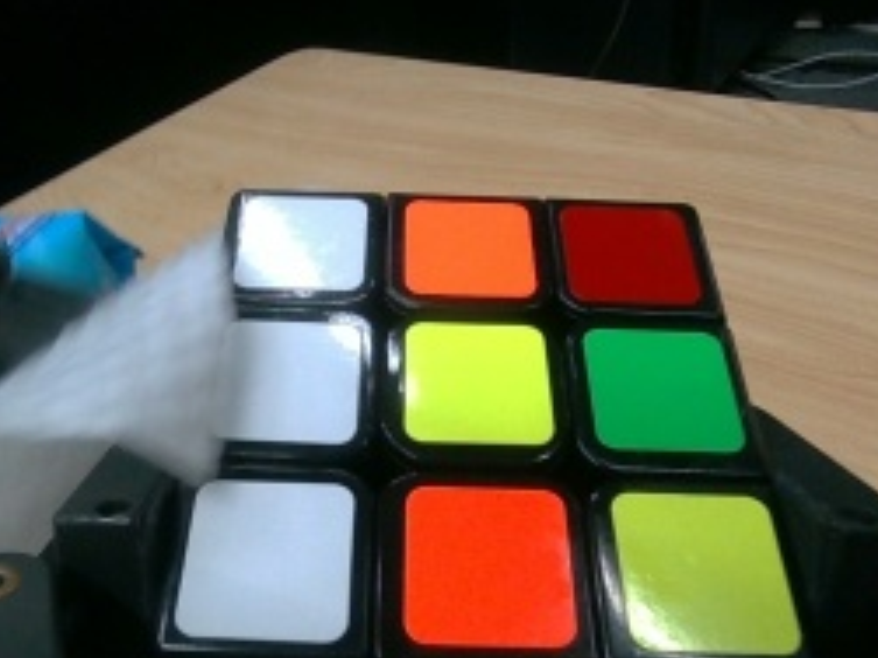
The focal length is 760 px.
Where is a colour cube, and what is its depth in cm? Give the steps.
Pixel: (480, 586)
Edges: (218, 477), (771, 477)
Size in pixels = 771 - 218 = 553 px
Physical size ≈ 5.5 cm
Depth = focal length × physical size / size in pixels = 760 × 5.5 / 553 = 7.6 cm
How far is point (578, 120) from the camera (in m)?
0.434
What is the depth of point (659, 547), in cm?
7.1
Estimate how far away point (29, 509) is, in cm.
10.9
